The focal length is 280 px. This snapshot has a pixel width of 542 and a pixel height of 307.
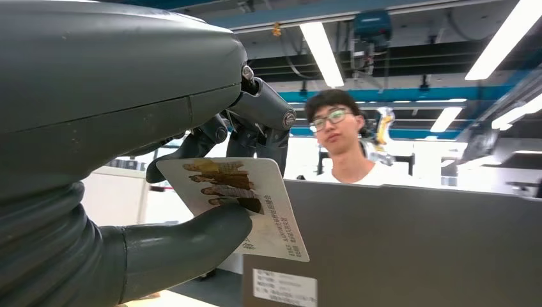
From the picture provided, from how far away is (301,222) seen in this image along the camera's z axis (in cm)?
25.5
